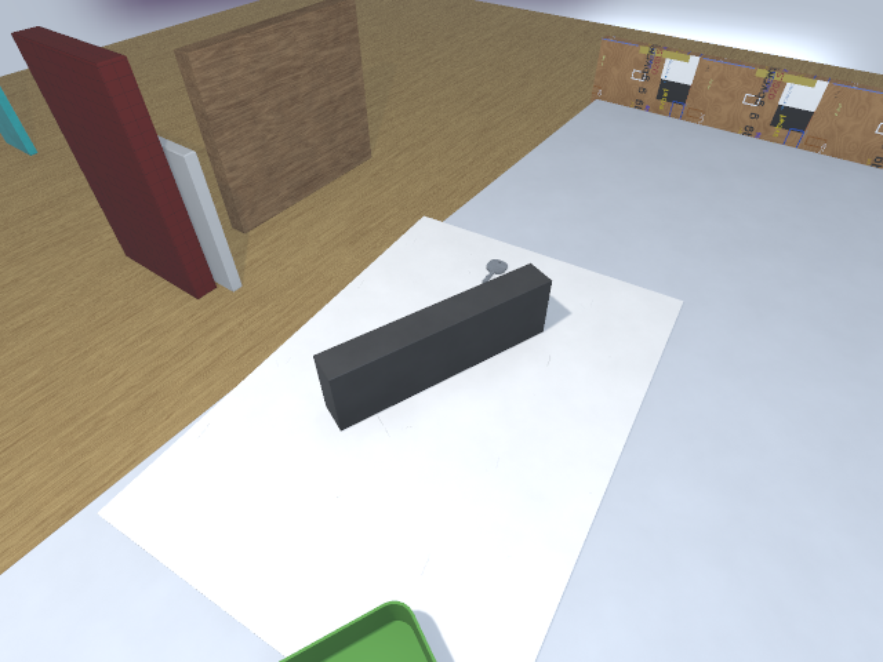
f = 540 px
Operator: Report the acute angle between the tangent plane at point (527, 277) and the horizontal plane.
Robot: About 0 degrees.
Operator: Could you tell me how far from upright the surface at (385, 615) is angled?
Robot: About 1 degree.
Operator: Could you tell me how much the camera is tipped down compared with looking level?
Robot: About 45 degrees.
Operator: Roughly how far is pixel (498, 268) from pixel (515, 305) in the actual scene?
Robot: About 154 millimeters.
